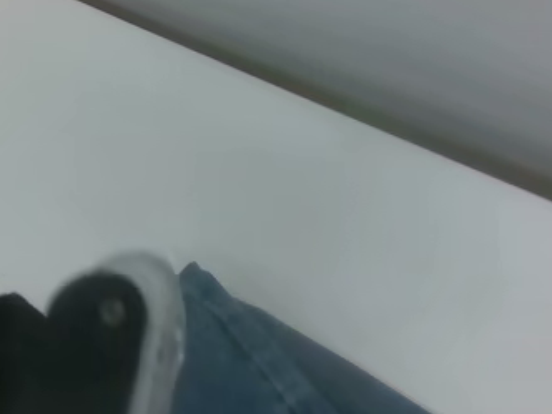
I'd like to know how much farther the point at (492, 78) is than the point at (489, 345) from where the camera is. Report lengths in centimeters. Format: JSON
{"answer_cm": 8.5}
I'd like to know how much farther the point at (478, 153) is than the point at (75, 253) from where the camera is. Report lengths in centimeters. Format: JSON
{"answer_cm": 8.4}
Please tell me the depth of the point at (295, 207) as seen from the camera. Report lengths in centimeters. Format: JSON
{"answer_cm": 54.2}
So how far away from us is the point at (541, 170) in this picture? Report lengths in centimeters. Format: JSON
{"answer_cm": 61.3}
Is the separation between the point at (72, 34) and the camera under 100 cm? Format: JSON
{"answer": true}
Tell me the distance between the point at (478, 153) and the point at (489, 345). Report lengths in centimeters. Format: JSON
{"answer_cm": 16.9}
